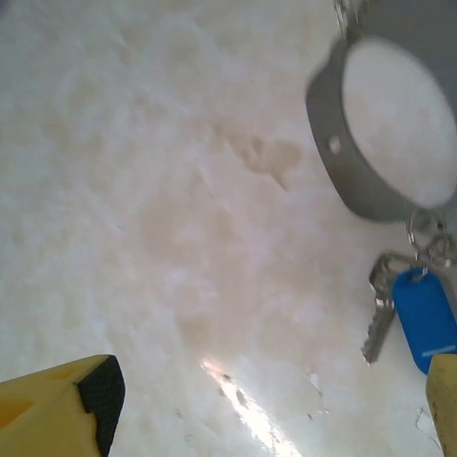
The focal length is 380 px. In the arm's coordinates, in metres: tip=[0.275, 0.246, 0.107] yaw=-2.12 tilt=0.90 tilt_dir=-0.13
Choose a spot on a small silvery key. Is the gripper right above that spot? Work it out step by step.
Small silvery key: at (379, 325)
Going straight down, the gripper lands at: (366, 371)
Offset right in the image ≈ 0.008 m
Offset up in the image ≈ 0.020 m
Image right, in the arm's axes = (cos(yaw), sin(yaw)) = (cos(-2.12), sin(-2.12)) = (-0.522, -0.853)
Image up, in the arm's axes = (-sin(yaw), cos(yaw)) = (0.853, -0.522)
Move = offset right × image right + offset up × image up = 0.008 × (-0.522, -0.853) + 0.020 × (0.853, -0.522) = (0.013, -0.017) m
New position = tip + move = (0.275, 0.246) + (0.013, -0.017) = (0.288, 0.229) m
Length of the move = √(0.013² + (-0.017)²) = 0.021 m
Lined up (within 0.02 m)? 0.021 ≥ 0.02, so no
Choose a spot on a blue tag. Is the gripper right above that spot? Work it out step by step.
Blue tag: at (427, 319)
Going straight down, the gripper lands at: (366, 371)
Offset right in the image ≈ 0.029 m
Offset up in the image ≈ 0.021 m
Image right, in the arm's axes = (cos(yaw), sin(yaw)) = (cos(-2.12), sin(-2.12)) = (-0.522, -0.853)
Image up, in the arm's axes = (-sin(yaw), cos(yaw)) = (0.853, -0.522)
Move = offset right × image right + offset up × image up = 0.029 × (-0.522, -0.853) + 0.021 × (0.853, -0.522) = (0.003, -0.036) m
New position = tip + move = (0.275, 0.246) + (0.003, -0.036) = (0.278, 0.210) m
Length of the move = √(0.003² + (-0.036)²) = 0.036 m
Lined up (within 0.02 m)? 0.036 ≥ 0.02, so no
